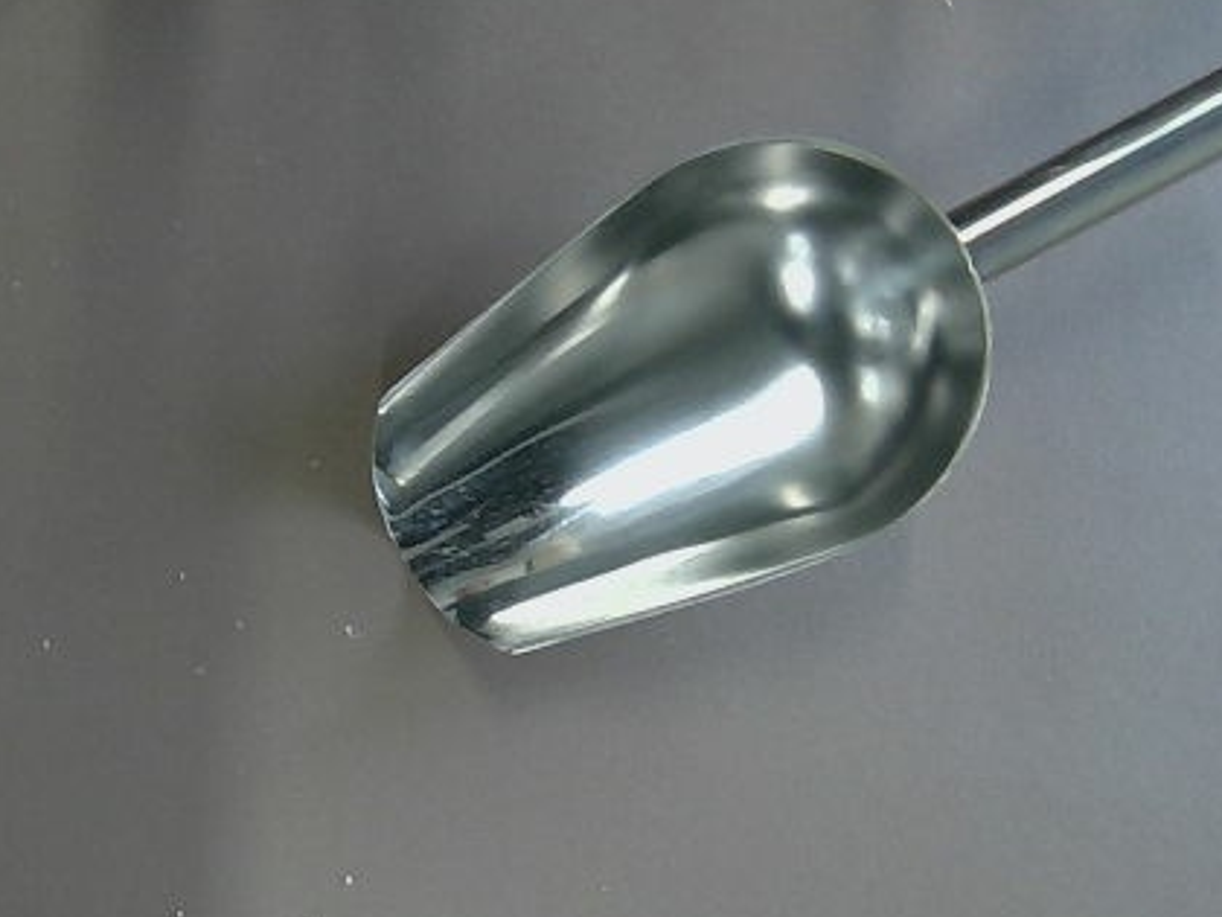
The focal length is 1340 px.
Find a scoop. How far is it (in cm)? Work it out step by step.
Pixel: (691, 391)
Edge pixels: (762, 144), (966, 438)
Size in pixels = √((966 − 762)² + (438 − 144)²) = 358 px
True size ≈ 8.3 cm
Depth = focal length × true size / size in pixels = 1340 × 8.3 / 358 = 31.1 cm
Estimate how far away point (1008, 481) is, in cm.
35.2
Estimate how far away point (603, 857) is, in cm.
34.5
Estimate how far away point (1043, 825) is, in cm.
35.2
